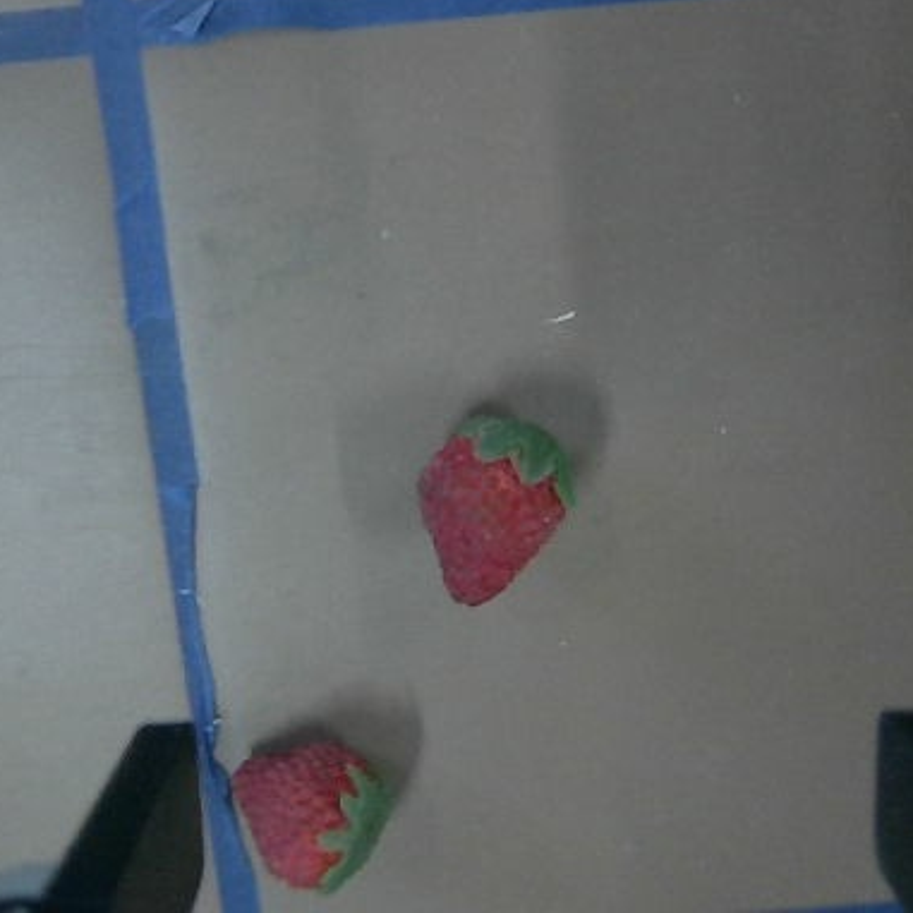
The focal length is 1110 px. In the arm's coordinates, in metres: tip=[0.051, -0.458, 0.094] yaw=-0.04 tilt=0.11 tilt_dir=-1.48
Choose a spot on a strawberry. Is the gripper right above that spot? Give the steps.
Strawberry: at (494, 492)
Where the gripper would land: (503, 552)
Gap right in the image ≈ -0.002 m
Gap up in the image ≈ 0.013 m
Image right, in the arm's axes = (cos(yaw), sin(yaw)) = (cos(-0.04), sin(-0.04)) = (0.999, -0.040)
Image up, in the arm's axes = (-sin(yaw), cos(yaw)) = (0.040, 0.999)
Move = gap right · image right + gap up · image up = -0.002 · (0.999, -0.040) + 0.013 · (0.040, 0.999) = (-0.001, 0.013) m
New position = tip + move = (0.051, -0.458) + (-0.001, 0.013) = (0.050, -0.445) m
Length of the move = √((-0.001)² + 0.013²) = 0.013 m
Lined up (within 0.02 m)? 0.013 < 0.02, so yes
